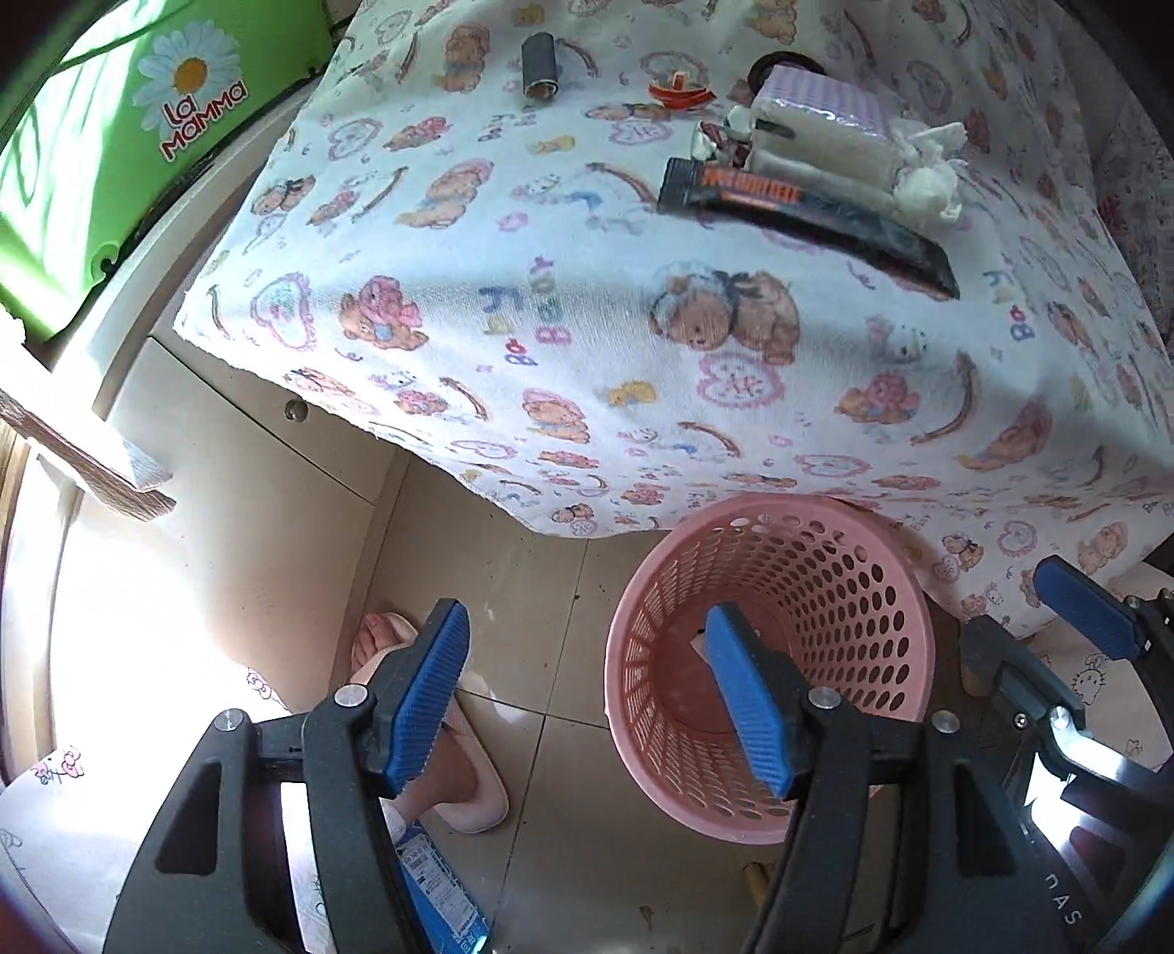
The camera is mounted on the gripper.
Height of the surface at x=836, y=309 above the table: 0.0 cm.
